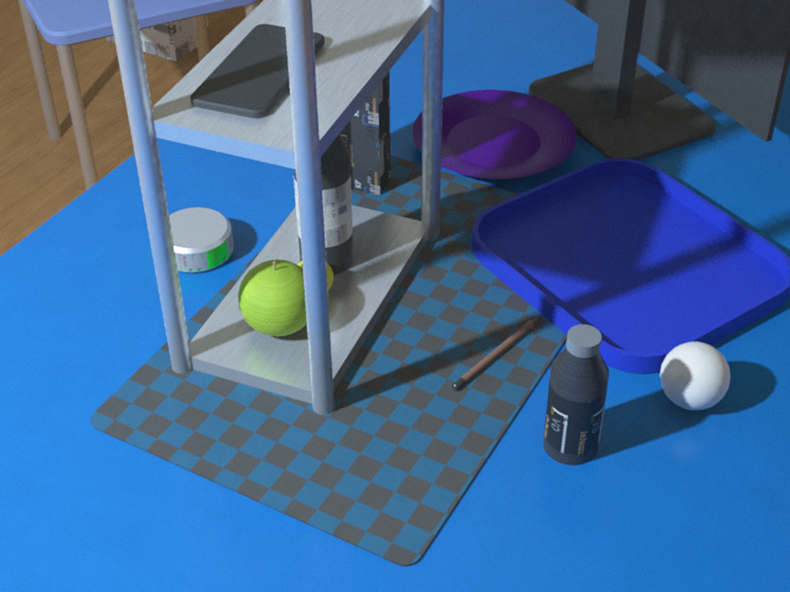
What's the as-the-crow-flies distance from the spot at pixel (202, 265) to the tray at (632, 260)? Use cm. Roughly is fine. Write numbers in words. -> Forty-eight centimetres.
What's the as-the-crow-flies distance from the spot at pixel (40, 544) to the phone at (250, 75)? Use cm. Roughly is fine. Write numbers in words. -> Forty-six centimetres.
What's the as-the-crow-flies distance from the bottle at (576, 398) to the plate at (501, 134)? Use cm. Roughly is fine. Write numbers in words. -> Fifty-seven centimetres.
